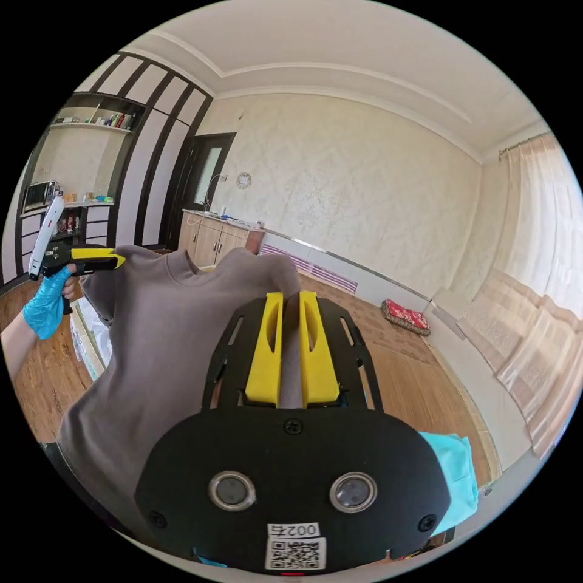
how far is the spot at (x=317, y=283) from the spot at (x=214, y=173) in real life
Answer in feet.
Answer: Approx. 7.9 ft.
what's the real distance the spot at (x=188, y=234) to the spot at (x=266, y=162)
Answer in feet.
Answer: Approx. 4.8 ft.
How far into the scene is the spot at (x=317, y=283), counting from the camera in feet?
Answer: Approx. 6.6 ft.
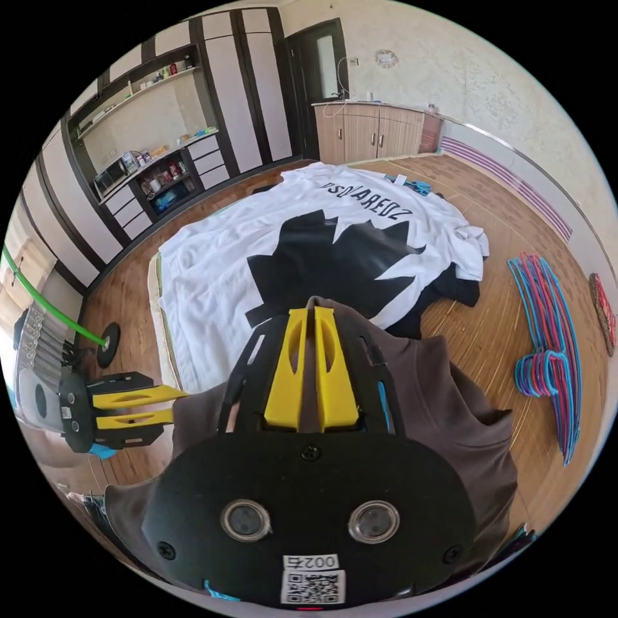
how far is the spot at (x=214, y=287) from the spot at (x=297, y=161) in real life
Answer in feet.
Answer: Approx. 10.6 ft.
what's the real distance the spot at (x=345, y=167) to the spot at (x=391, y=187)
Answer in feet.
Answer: Approx. 0.9 ft.
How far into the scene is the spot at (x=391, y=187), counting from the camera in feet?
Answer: Approx. 1.4 ft.
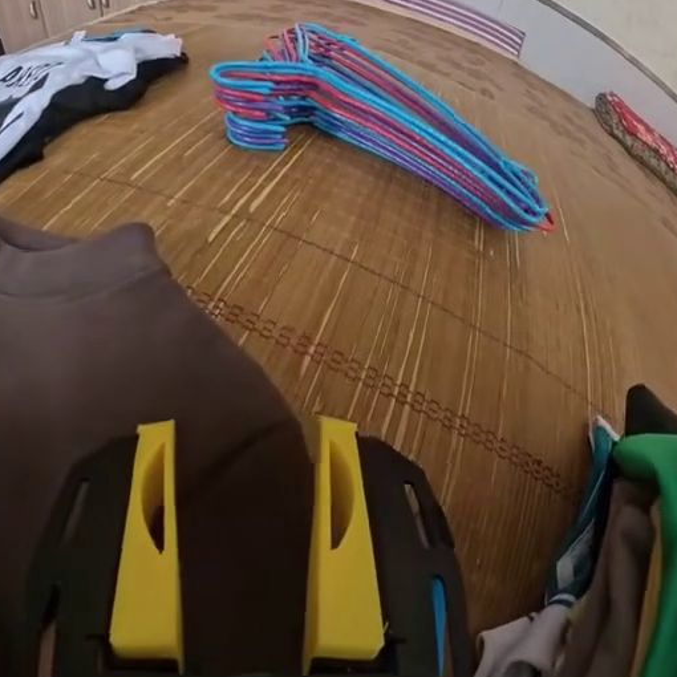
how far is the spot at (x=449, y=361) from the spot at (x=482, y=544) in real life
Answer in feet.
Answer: Approx. 0.4 ft.
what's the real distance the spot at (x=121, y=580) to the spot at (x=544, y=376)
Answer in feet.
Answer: Approx. 1.2 ft.
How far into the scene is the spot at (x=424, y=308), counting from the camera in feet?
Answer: Approx. 1.0 ft.
